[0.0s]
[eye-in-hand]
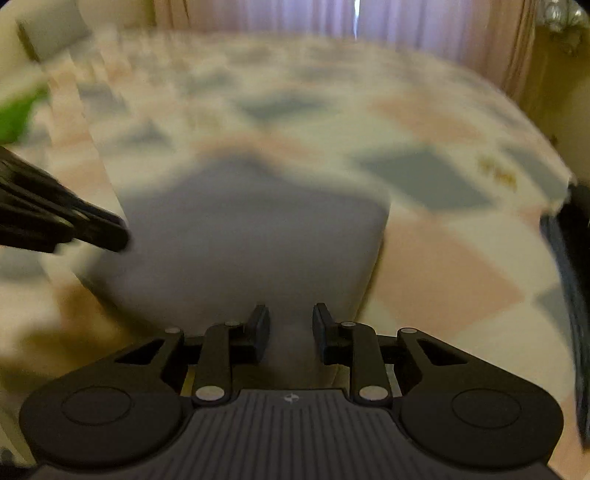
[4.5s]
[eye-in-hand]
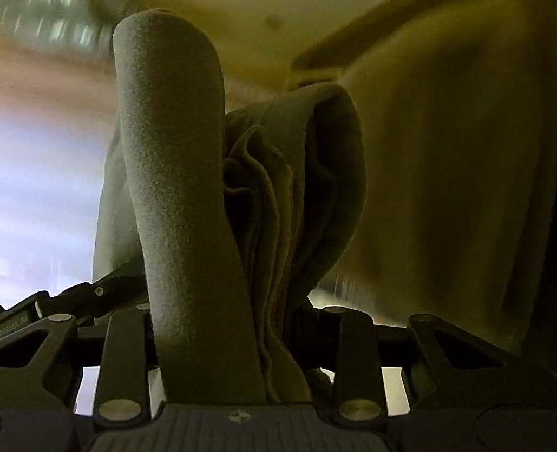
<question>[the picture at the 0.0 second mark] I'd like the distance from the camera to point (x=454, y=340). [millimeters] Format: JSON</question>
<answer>{"answer_mm": 183}</answer>
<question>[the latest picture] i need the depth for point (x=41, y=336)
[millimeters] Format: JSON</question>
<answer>{"answer_mm": 77}</answer>
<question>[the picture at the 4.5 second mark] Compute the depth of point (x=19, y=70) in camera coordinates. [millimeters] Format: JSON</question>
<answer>{"answer_mm": 1548}</answer>
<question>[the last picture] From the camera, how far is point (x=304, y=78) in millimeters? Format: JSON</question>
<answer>{"answer_mm": 1934}</answer>
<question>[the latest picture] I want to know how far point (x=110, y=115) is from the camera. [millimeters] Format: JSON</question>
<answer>{"answer_mm": 1763}</answer>
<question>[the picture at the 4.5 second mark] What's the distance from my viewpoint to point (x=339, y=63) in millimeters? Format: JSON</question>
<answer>{"answer_mm": 1836}</answer>
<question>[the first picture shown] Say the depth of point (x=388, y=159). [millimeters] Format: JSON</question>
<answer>{"answer_mm": 322}</answer>
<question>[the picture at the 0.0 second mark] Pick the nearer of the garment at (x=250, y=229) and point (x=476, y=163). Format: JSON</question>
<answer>{"answer": "garment at (x=250, y=229)"}</answer>
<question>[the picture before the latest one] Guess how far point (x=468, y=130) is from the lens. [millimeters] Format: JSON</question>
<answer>{"answer_mm": 347}</answer>
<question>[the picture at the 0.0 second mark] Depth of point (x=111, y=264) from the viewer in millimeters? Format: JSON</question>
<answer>{"answer_mm": 181}</answer>
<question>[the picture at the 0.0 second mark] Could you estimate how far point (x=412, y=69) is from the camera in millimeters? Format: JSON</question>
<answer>{"answer_mm": 662}</answer>
